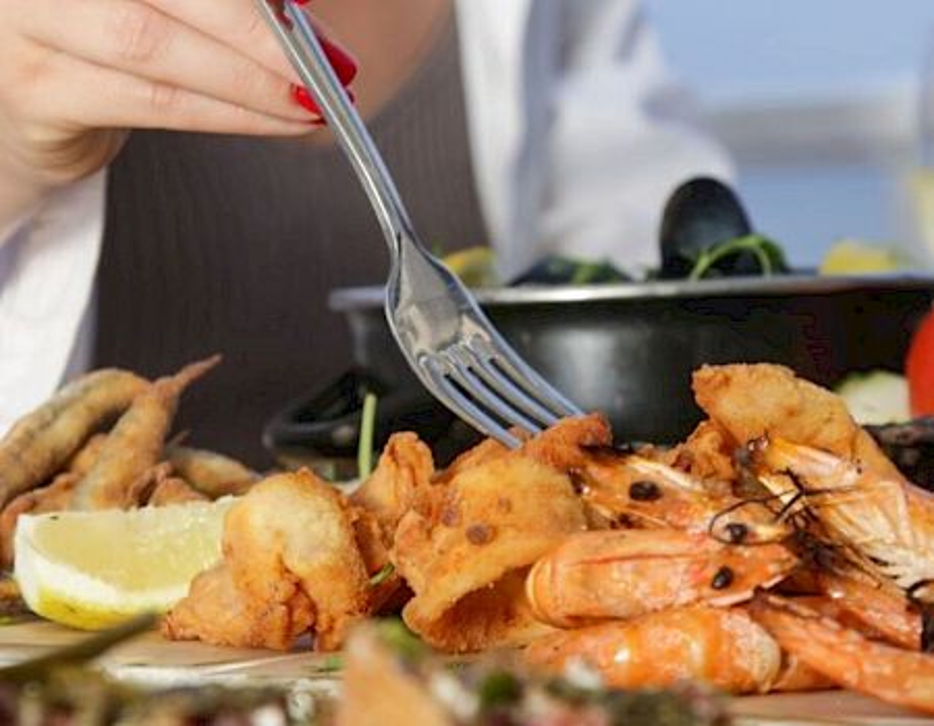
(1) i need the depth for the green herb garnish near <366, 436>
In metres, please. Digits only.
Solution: 0.992
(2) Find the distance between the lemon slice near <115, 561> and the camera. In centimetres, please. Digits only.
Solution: 87.9
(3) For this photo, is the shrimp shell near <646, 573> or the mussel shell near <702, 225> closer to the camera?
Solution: shrimp shell
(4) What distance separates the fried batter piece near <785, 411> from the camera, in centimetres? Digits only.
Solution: 79.5
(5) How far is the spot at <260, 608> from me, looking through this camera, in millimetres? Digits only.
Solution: 820
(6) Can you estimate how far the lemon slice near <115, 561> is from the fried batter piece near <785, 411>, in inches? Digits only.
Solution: 7.6
